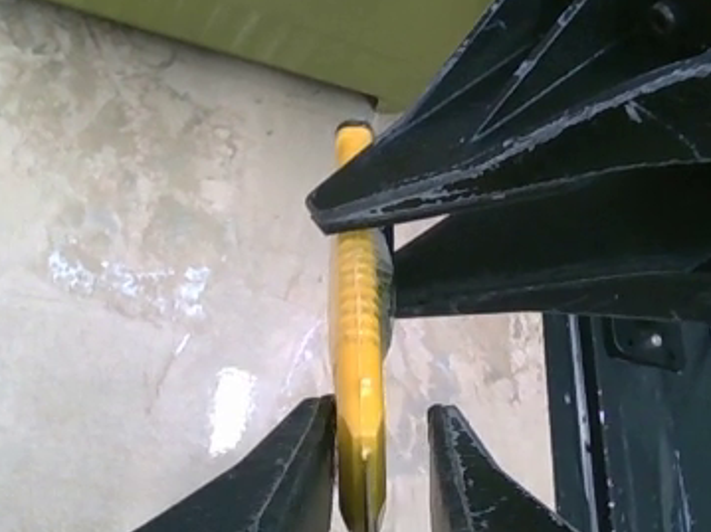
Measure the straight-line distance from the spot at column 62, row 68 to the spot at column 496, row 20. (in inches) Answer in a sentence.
That's roughly 12.2 inches.
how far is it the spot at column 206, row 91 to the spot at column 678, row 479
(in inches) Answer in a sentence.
That's roughly 15.0 inches.
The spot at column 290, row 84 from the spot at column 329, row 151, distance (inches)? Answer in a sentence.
The distance is about 2.0 inches.
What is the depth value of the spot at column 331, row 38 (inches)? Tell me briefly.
Estimated at 17.3 inches.
